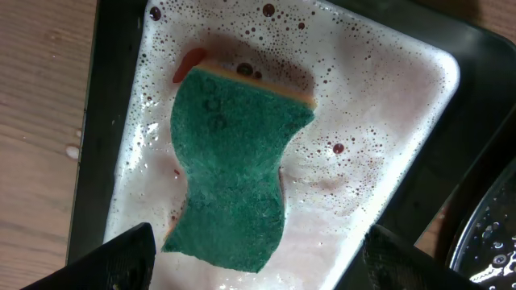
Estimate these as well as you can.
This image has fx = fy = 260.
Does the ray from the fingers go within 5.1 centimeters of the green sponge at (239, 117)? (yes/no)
yes

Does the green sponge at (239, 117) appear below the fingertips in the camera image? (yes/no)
no

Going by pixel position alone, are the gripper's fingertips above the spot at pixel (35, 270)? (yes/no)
yes

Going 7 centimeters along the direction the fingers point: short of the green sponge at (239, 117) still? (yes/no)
no

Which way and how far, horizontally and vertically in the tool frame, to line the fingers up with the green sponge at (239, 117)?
left: 0.9 centimeters / up: 3.0 centimeters

